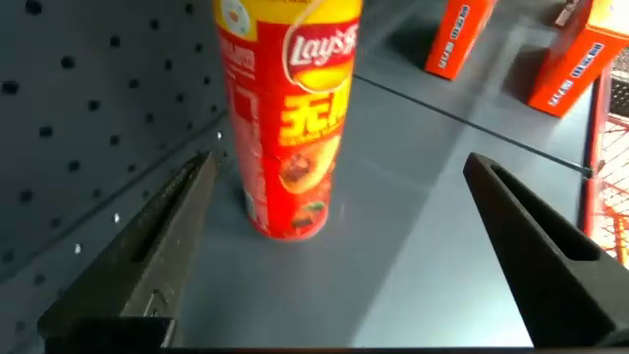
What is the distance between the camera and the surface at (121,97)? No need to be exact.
0.18 meters
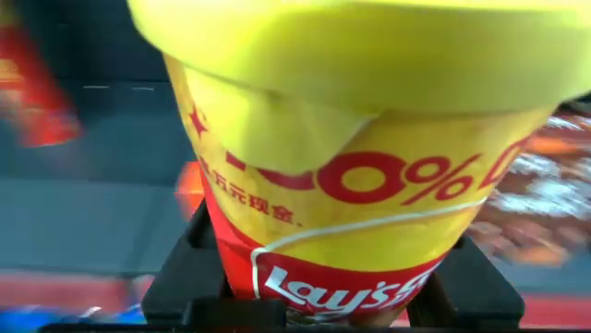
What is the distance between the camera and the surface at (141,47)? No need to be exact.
0.40 meters
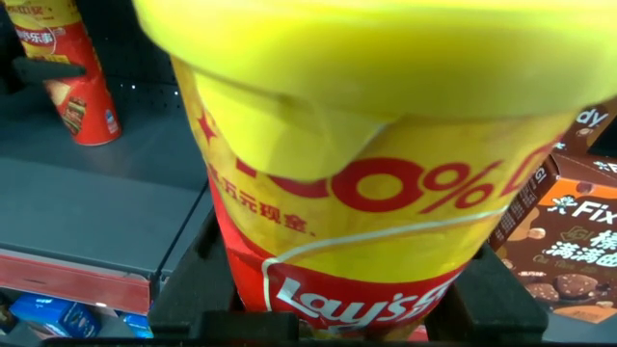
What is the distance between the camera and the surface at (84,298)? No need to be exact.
0.32 meters
